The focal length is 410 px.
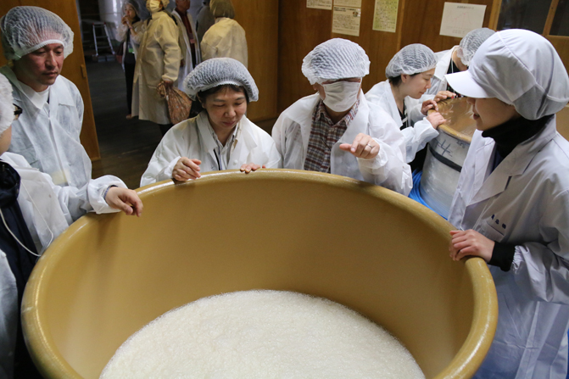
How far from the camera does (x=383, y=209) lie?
1.30 meters

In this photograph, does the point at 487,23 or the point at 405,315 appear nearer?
the point at 405,315

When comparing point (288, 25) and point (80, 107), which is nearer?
point (80, 107)

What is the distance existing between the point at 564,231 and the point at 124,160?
324 cm

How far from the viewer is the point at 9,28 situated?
60.1 inches

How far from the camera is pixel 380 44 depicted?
332 cm

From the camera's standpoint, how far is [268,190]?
1.42 m

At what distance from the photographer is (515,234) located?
1.06 m

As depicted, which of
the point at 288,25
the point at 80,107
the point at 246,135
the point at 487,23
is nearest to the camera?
the point at 246,135

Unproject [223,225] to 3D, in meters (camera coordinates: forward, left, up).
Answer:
(1.44, 0.21, -0.12)

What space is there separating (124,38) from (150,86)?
33.5 inches

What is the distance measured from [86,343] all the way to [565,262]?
1.23 m

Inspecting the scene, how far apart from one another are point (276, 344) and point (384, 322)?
0.38 metres

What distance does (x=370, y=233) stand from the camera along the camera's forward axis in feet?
4.45

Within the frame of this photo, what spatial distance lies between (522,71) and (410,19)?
8.41 ft

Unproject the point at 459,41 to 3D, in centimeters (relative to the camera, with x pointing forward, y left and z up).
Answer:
(301, -127, 108)

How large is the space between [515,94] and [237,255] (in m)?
1.00

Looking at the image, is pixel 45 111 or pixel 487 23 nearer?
pixel 45 111

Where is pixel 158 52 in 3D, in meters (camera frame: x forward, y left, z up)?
(3.31, 1.00, 1.09)

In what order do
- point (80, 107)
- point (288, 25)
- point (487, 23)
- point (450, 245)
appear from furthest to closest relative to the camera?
point (288, 25) → point (487, 23) → point (80, 107) → point (450, 245)

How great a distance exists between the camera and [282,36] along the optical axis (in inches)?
168

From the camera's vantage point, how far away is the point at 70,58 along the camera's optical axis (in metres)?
2.97

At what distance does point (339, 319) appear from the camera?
144cm
